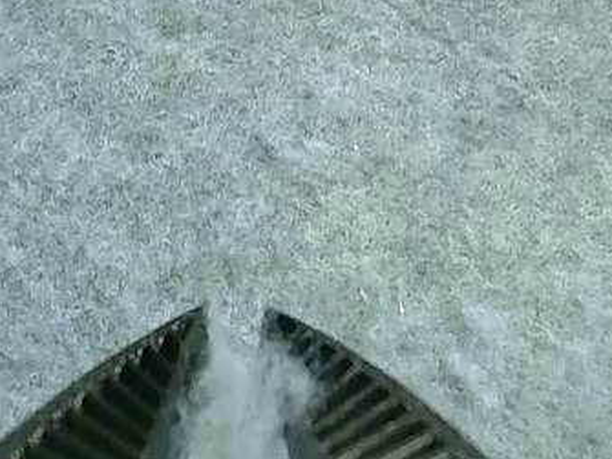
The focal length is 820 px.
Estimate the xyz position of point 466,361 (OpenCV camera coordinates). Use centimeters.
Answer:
(3.4, 2.8, 17.9)

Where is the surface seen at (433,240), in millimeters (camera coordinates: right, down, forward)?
(29, 2, 189)

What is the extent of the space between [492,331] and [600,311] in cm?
2.4

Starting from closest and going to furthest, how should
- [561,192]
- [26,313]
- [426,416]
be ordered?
[426,416], [26,313], [561,192]

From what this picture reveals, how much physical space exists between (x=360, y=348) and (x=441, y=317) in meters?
0.019

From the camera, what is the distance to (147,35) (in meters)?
0.204

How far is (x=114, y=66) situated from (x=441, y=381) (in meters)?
0.107

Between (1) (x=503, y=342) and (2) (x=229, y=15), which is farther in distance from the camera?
(2) (x=229, y=15)

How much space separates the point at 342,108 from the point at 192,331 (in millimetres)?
89

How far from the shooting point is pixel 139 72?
0.656 ft

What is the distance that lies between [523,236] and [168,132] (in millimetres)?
85

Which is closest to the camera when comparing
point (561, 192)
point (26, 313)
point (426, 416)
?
point (426, 416)

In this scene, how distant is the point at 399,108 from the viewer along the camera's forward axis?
20.1cm

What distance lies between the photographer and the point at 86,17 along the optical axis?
20.5cm

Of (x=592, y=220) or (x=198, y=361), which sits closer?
(x=198, y=361)

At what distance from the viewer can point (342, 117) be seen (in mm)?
199

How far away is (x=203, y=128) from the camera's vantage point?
19.5 cm

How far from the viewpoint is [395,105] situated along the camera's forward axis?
20.1 centimetres

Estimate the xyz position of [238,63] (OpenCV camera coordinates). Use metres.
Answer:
(-0.017, -0.041, 0.203)

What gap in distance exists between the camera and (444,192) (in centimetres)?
19.3

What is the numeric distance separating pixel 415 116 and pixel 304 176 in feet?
0.105

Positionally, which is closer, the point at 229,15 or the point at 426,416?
the point at 426,416

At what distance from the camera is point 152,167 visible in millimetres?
190
